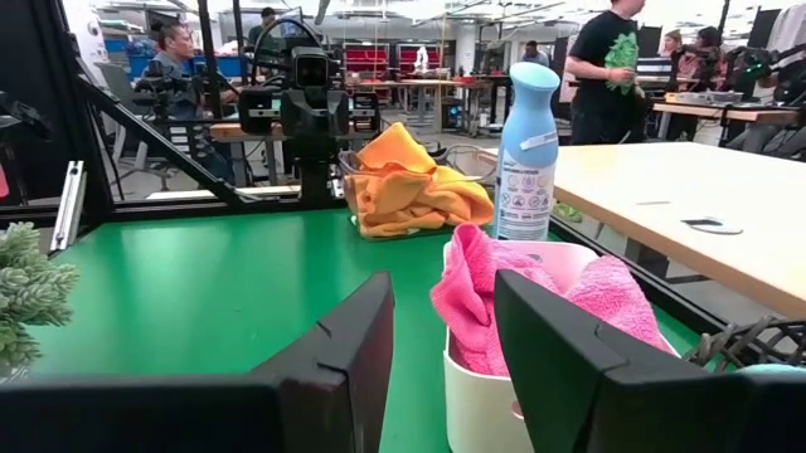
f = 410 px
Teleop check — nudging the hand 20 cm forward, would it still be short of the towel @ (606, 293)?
no
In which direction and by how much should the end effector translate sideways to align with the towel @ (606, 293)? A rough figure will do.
right: 12 cm
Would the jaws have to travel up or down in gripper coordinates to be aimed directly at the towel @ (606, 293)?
down
